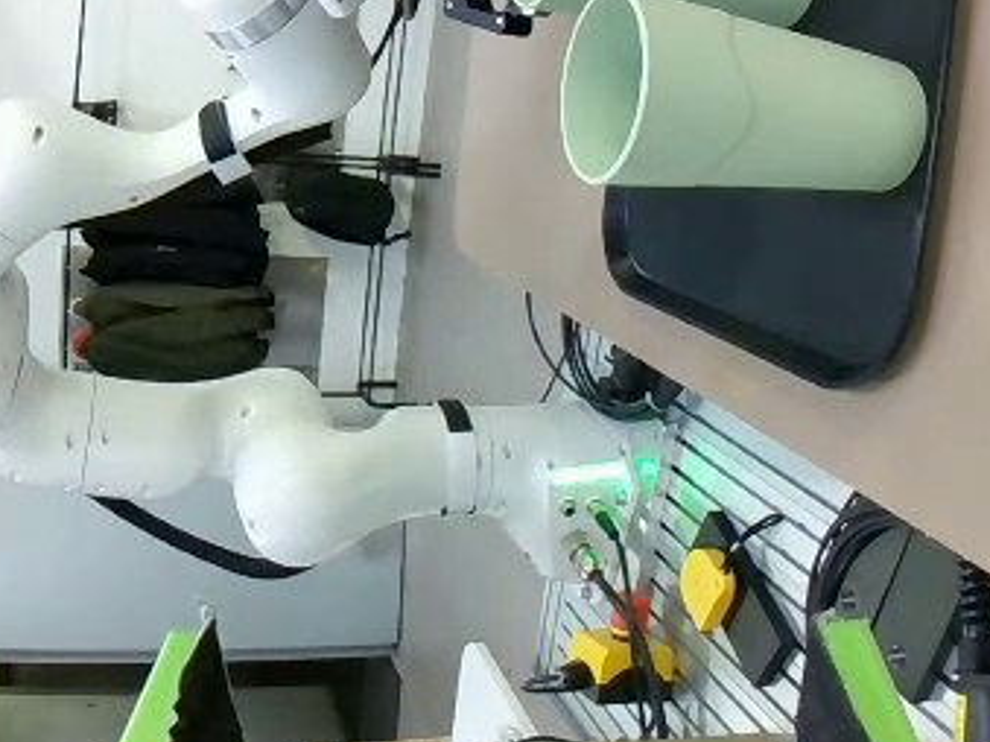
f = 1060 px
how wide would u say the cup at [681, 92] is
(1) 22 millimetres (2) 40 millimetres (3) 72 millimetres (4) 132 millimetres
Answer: (3)
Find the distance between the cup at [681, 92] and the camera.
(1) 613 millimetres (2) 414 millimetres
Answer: (2)
